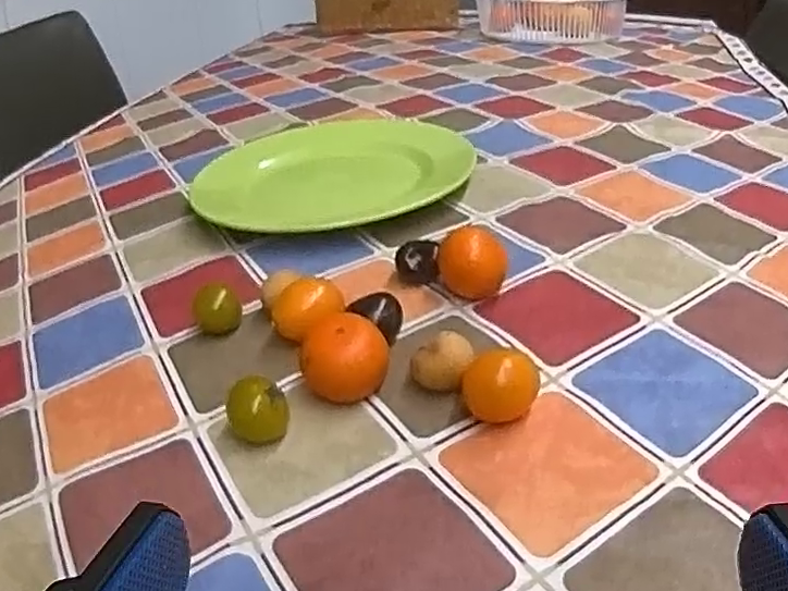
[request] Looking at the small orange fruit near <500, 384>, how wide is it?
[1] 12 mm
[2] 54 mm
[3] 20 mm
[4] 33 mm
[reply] [4]
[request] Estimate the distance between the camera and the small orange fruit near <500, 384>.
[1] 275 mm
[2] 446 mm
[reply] [1]
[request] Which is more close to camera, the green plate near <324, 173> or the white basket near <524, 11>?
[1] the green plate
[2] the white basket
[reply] [1]
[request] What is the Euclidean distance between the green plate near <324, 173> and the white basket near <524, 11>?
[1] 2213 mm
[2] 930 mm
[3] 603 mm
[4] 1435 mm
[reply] [3]
